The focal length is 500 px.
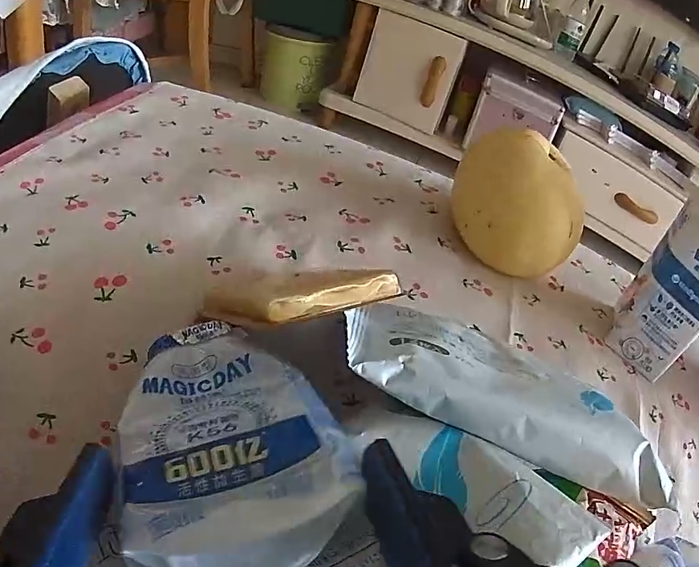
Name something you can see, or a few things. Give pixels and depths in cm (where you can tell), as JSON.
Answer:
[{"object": "white bottle", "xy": [696, 278]}, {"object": "gold wrapper", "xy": [303, 294], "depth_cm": 15.9}, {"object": "yellow pear", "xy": [516, 210], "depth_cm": 24.7}]

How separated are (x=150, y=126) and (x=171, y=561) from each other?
29.5cm

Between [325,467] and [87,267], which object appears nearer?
[325,467]

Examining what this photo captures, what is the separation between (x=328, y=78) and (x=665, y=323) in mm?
1336

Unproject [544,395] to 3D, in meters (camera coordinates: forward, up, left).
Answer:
(0.139, -0.032, -0.060)

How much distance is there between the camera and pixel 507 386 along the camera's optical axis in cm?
13.8

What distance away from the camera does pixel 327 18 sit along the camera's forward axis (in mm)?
1264

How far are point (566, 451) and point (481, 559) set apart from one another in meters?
0.070

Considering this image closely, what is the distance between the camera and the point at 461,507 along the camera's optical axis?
0.109 meters

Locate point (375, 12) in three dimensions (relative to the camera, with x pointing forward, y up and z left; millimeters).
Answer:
(1170, 713, -103)

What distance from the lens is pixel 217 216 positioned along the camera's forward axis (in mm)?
245

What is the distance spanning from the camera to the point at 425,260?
10.48 inches

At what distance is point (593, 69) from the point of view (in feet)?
3.974

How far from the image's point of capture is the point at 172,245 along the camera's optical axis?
0.220 metres

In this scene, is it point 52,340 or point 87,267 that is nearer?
point 52,340

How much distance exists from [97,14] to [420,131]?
39.27 inches

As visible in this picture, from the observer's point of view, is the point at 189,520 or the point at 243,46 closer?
the point at 189,520

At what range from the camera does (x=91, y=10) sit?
44.29 inches
